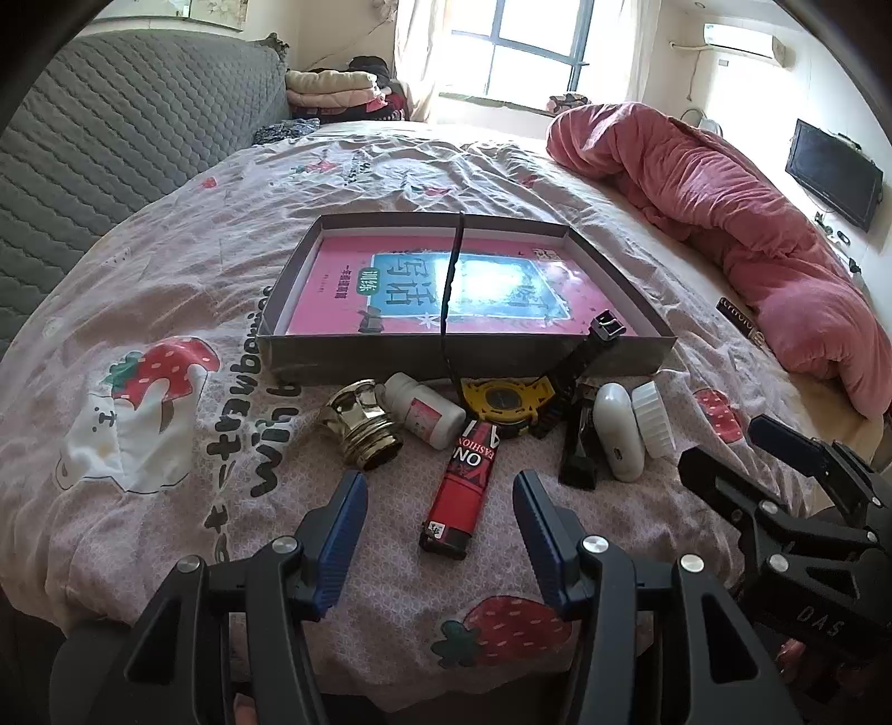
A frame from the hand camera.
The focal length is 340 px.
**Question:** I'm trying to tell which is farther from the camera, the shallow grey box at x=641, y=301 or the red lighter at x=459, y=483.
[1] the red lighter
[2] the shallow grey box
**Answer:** [2]

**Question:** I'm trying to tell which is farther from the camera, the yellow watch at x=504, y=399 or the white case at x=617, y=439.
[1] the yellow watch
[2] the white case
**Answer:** [1]

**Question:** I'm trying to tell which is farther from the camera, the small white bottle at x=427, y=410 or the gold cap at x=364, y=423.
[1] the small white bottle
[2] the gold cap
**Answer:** [1]

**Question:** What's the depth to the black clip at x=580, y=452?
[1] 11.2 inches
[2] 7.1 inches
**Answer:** [2]

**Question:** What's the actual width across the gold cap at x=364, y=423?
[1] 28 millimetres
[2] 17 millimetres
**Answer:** [1]

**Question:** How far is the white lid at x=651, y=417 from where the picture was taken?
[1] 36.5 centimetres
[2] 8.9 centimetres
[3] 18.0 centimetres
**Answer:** [3]

